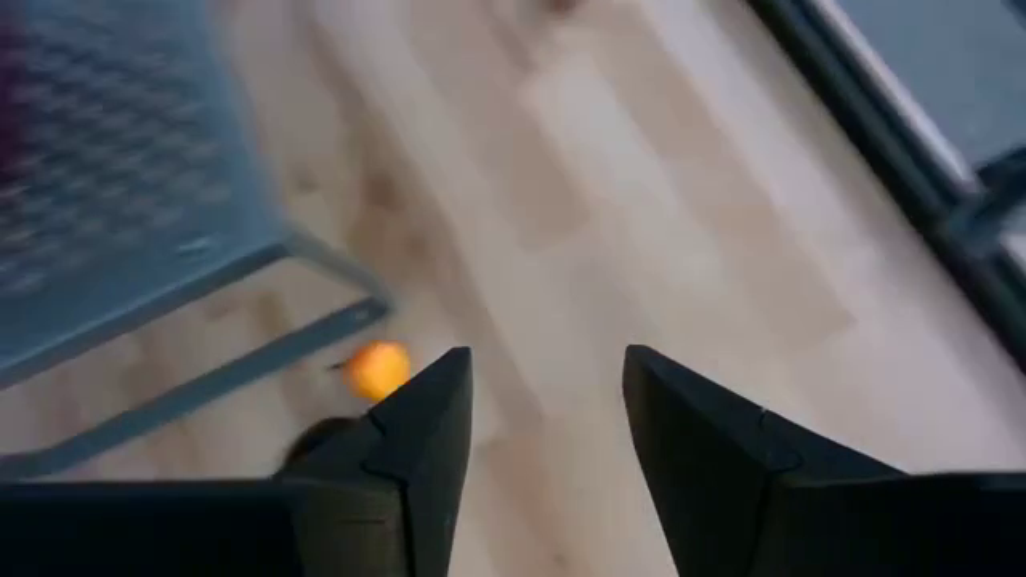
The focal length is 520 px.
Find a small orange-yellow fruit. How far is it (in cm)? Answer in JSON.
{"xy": [375, 371], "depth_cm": 25.4}
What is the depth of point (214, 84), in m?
0.17
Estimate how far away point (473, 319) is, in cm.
28.2
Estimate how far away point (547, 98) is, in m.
0.30
